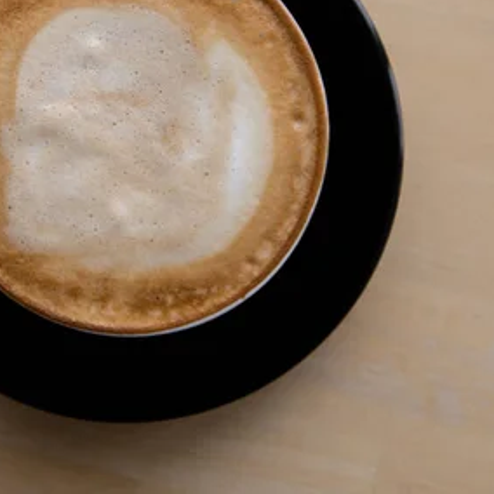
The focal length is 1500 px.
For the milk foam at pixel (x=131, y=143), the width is 2.6 inches.
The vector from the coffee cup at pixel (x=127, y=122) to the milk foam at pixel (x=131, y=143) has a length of 0.2 inches.
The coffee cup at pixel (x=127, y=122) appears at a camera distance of 14.4 inches.
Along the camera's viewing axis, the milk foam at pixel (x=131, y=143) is 14.4 inches out.
